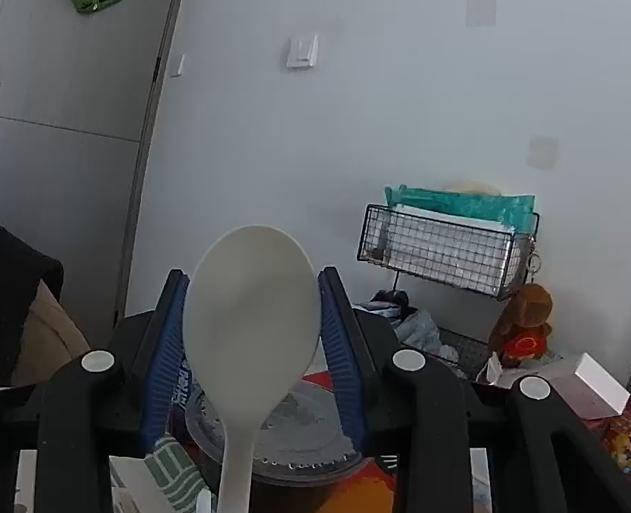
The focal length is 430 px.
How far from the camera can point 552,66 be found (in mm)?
608

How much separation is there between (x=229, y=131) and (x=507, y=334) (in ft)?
3.179

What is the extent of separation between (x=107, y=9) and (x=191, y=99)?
523 millimetres

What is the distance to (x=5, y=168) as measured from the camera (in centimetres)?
123.2

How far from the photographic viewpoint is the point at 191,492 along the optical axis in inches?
13.39

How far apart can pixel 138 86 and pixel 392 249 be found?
1.340 m

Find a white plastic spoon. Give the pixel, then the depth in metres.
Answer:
(251, 325), 0.116 metres

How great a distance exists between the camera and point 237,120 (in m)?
1.204

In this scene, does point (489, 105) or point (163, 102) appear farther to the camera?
point (163, 102)

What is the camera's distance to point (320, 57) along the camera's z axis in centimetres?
98.0

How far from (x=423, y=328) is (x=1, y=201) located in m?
1.455

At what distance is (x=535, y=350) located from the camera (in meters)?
0.577

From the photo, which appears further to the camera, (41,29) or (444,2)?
(41,29)

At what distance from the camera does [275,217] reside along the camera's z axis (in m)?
1.096

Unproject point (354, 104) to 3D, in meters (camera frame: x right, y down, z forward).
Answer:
(0.092, -0.331, 0.915)

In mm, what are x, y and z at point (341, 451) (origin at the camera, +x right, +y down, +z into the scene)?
(26, 164, 335)

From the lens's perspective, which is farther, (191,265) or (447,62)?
(191,265)

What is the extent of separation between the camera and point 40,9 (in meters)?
1.116
